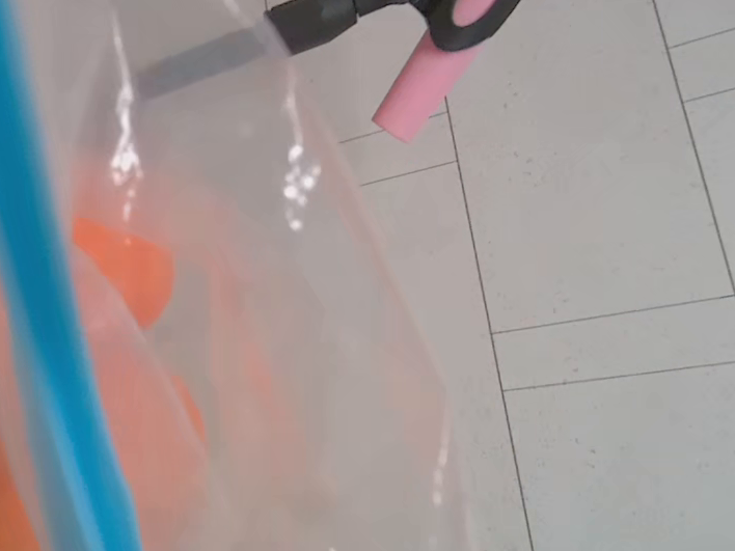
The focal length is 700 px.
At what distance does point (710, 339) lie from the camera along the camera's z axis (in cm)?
51.9

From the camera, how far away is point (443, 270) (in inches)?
21.86

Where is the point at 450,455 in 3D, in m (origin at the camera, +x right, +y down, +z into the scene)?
(0.048, 0.115, 0.524)

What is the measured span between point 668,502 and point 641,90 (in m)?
0.246

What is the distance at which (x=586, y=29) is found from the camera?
1.873 ft

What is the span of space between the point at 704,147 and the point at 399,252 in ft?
0.619

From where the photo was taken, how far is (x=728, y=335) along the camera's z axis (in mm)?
518

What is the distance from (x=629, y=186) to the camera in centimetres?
54.5

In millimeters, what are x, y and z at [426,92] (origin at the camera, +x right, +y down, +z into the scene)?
(23, -81, 368)

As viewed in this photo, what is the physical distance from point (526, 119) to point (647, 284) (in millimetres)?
129

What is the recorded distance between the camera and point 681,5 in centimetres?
56.3

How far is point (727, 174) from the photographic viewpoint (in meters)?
0.536

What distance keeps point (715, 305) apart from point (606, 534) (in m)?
0.146

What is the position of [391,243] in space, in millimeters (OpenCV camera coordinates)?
(12, -22, 566)

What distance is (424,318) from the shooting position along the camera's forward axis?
0.550 meters

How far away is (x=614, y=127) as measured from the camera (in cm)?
55.5
